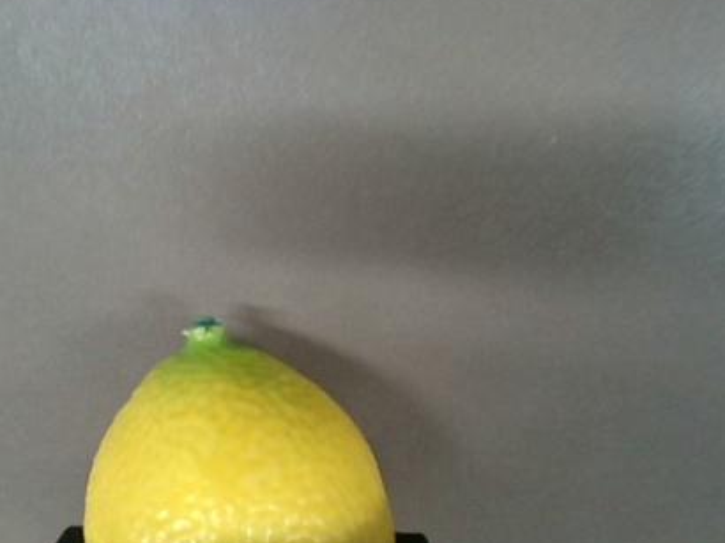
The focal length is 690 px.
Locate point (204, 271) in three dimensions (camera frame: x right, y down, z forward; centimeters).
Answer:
(-3.7, 0.0, 15.9)

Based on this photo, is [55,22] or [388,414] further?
[388,414]

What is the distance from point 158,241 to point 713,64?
125mm

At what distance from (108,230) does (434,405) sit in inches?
3.47

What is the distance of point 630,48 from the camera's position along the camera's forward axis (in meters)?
0.151

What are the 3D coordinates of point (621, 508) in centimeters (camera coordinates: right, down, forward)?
(6.4, 5.9, 17.4)

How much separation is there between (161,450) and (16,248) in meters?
0.069

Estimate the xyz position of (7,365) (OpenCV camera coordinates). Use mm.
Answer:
(-89, 23, 162)

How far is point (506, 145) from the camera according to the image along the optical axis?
0.508 feet

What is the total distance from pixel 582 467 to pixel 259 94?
11.7cm

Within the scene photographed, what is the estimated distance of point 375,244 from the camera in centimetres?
15.9

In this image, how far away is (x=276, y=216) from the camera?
0.157 meters

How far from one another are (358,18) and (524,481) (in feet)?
0.378

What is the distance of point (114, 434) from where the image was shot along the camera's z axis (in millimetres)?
132

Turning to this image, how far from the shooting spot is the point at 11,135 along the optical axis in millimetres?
151

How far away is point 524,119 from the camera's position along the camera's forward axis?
154 millimetres

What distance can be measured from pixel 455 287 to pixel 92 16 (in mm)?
100

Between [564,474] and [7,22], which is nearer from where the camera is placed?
[7,22]

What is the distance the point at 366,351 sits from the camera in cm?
16.4

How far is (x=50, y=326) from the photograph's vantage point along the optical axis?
0.526 feet
